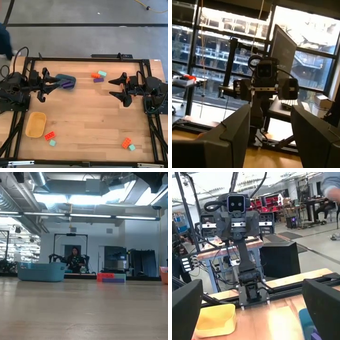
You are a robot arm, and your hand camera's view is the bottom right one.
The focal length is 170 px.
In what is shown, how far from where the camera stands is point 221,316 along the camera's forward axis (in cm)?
61.0

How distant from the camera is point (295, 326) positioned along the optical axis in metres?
0.536

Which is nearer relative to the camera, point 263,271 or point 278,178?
point 263,271

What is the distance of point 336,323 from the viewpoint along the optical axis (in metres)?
0.081

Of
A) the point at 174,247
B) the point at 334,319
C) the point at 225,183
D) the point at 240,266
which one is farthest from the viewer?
the point at 225,183

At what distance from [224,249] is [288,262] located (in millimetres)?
1110

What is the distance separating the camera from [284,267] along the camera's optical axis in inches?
105.29

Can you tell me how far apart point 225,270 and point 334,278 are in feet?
5.780

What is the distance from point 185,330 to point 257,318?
561mm

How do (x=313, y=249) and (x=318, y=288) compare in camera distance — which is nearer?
(x=318, y=288)

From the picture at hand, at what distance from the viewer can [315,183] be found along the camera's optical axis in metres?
5.461

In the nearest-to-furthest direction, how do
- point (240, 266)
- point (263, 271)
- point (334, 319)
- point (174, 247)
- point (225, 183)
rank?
1. point (334, 319)
2. point (240, 266)
3. point (174, 247)
4. point (263, 271)
5. point (225, 183)

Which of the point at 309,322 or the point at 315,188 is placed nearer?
the point at 309,322

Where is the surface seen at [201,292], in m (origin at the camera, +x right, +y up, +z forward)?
(-0.032, -0.021, 0.094)

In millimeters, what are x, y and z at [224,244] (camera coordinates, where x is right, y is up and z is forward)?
(-402, 144, 2083)

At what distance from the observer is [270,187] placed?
5343 millimetres

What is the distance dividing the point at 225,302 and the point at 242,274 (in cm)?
14.3

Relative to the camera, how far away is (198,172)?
4.538 metres

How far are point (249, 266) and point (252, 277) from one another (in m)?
0.043

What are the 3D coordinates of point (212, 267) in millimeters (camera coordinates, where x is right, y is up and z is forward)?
(-514, -135, 1951)

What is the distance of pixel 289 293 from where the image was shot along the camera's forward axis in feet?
2.323

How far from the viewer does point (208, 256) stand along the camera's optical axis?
6.181 feet

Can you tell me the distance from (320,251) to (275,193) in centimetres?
267.6
